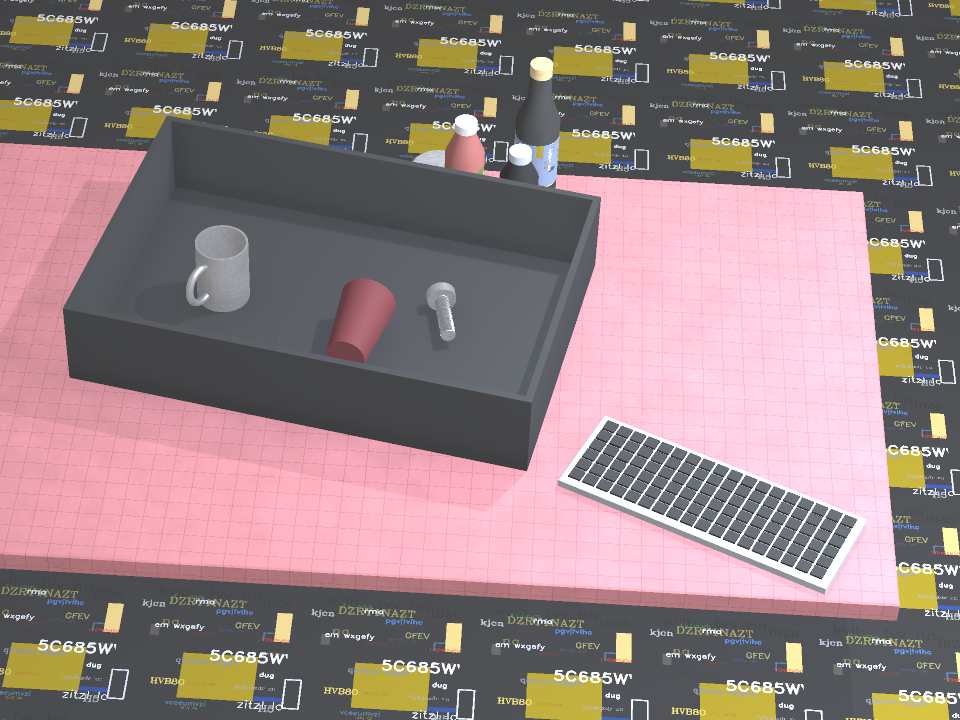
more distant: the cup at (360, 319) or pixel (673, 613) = pixel (673, 613)
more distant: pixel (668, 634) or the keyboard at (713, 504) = pixel (668, 634)
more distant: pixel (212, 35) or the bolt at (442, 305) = pixel (212, 35)
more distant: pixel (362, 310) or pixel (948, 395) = pixel (948, 395)
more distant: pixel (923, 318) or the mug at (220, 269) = pixel (923, 318)
